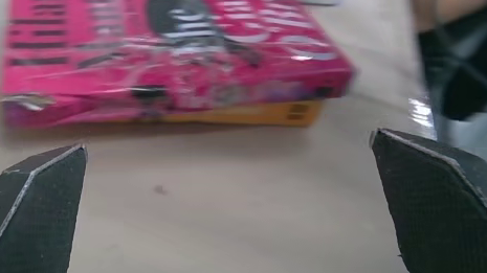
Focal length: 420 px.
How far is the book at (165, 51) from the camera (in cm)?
28.7
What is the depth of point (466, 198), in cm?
6.6
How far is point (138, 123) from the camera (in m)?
0.295
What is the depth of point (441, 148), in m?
0.078
